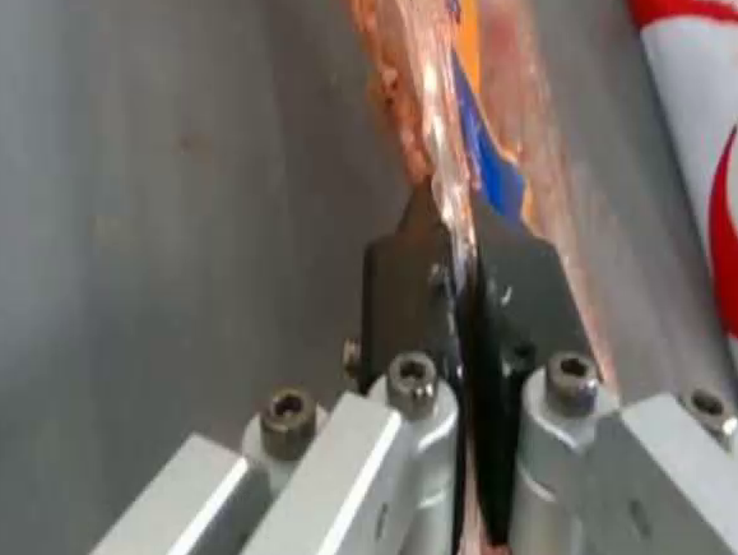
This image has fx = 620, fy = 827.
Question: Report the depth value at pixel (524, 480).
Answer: Approx. 9.6 cm

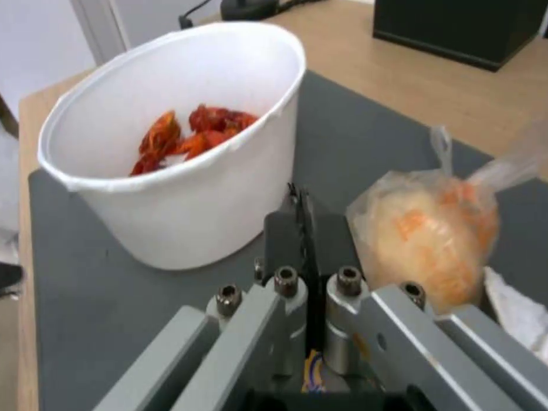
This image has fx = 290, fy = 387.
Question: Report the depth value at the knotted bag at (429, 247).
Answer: Approx. 16.6 cm

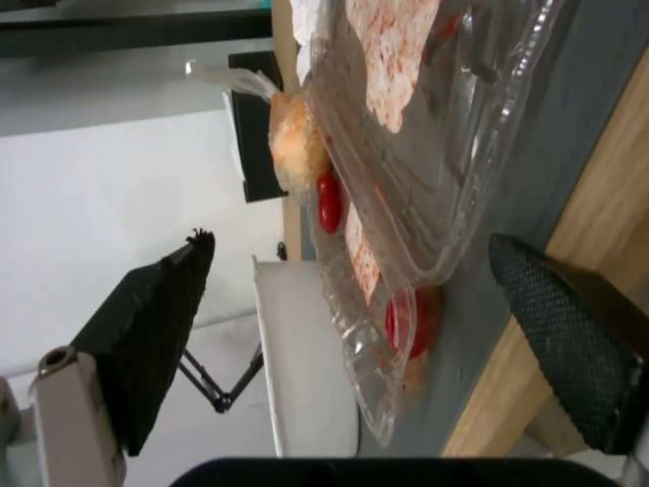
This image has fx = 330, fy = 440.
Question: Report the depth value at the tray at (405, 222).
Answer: Approx. 18.2 cm

